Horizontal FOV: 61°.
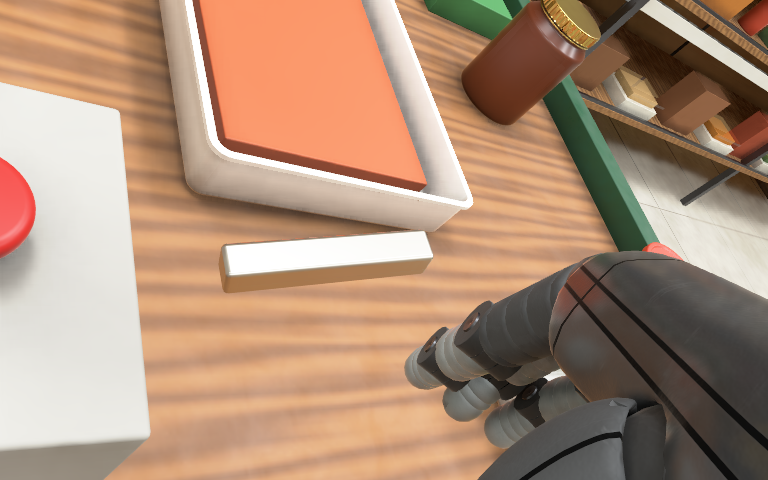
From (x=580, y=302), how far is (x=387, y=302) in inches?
18.06

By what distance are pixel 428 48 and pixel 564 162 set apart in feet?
0.83

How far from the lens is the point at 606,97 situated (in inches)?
99.96

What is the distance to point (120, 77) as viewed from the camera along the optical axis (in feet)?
1.68

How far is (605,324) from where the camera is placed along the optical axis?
0.305 feet

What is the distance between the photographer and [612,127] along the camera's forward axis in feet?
11.37

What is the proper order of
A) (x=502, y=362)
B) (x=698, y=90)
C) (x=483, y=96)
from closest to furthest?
(x=502, y=362)
(x=483, y=96)
(x=698, y=90)

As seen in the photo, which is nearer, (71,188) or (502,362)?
(502,362)

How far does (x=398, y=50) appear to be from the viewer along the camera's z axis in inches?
28.66

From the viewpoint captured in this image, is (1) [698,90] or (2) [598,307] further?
(1) [698,90]

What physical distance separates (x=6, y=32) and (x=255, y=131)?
0.612 feet

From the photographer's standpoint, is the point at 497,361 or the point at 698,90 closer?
the point at 497,361

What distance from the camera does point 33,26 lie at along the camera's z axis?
48.8 centimetres

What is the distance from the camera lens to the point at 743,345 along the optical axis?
0.227ft

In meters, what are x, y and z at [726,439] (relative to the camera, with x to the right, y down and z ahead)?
(0.032, 0.018, 0.061)

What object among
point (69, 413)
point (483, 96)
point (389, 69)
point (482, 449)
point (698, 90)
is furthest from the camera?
point (698, 90)

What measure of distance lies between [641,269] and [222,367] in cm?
37.0

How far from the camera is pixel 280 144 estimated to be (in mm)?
535

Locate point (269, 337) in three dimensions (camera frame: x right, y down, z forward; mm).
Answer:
(-81, 69, 466)

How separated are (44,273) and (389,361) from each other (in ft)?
1.19

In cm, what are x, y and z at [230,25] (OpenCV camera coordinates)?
(-13.5, -18.9, 58.1)

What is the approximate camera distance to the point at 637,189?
10.497 ft

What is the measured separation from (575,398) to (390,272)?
0.11 meters
